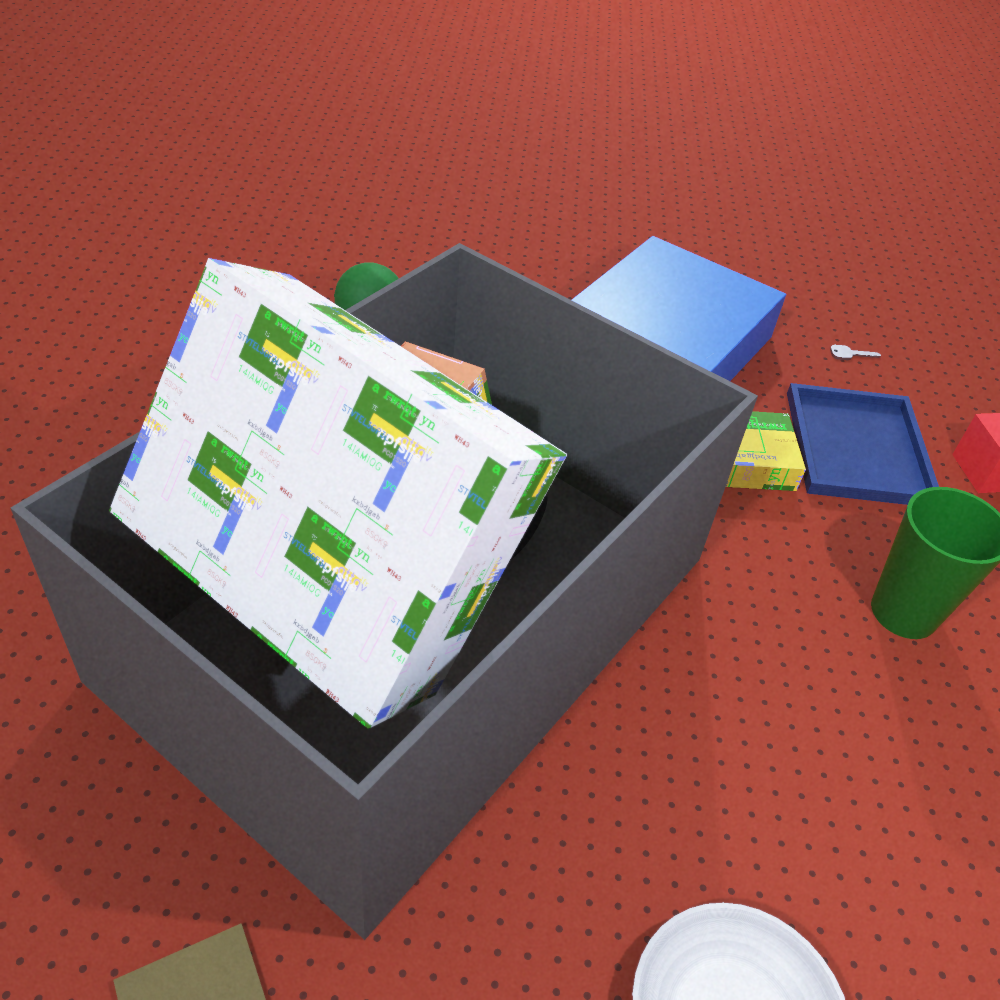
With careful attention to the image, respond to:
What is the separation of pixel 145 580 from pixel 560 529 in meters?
0.314

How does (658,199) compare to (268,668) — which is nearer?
(268,668)

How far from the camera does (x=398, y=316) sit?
2.379 ft

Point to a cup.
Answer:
[929, 571]

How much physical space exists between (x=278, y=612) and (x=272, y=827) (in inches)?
5.38

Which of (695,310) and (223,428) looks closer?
(223,428)

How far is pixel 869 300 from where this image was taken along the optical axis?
1.053m

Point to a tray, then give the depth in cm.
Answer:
(859, 444), 88.2 cm

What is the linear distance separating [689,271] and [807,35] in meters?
0.864

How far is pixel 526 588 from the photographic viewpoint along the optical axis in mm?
735

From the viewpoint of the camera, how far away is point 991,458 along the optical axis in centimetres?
83.5

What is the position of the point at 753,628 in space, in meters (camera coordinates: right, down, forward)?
(0.190, 0.096, 0.731)

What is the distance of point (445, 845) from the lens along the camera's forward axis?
23.23 inches

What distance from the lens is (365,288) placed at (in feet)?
2.916

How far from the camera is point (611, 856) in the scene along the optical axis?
59.9cm

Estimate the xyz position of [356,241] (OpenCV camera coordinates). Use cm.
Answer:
(-15.4, -27.8, 104.9)

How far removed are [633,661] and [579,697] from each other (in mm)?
52

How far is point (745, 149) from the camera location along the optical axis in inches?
50.28

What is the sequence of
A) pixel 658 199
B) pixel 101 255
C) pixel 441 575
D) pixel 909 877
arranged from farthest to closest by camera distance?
pixel 658 199, pixel 101 255, pixel 909 877, pixel 441 575
